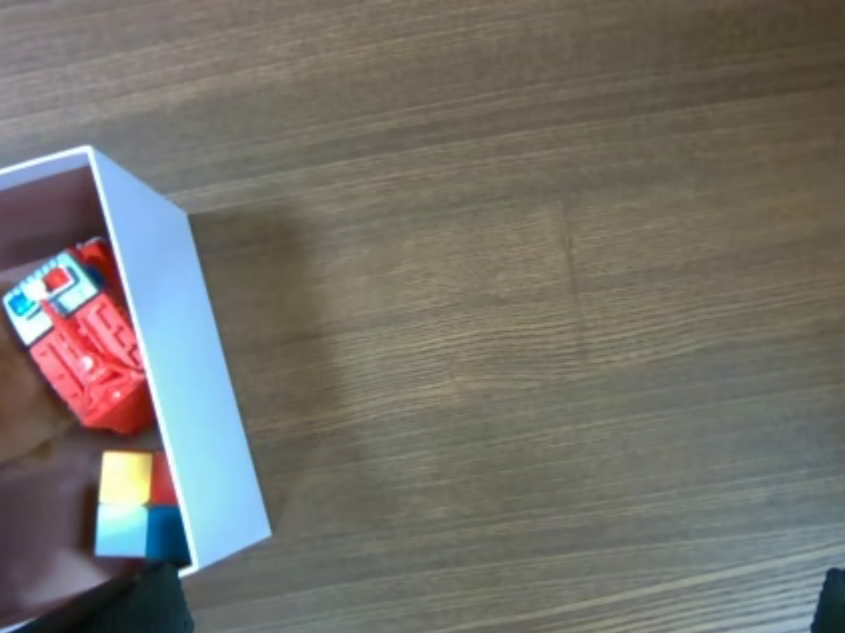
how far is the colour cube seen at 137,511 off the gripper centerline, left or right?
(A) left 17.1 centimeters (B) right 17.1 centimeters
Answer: A
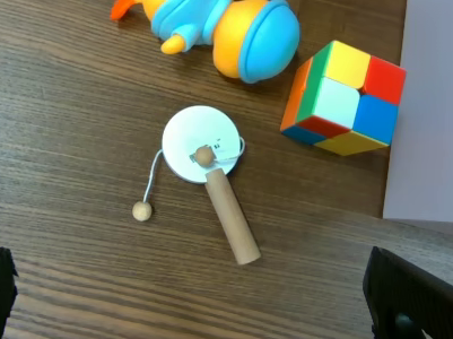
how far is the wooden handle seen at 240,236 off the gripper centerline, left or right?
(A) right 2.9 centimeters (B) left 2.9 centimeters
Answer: A
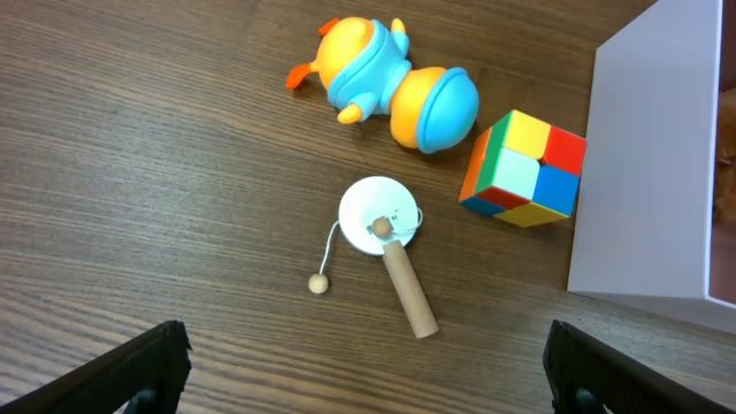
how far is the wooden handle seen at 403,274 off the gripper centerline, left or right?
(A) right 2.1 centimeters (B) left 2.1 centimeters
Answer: A
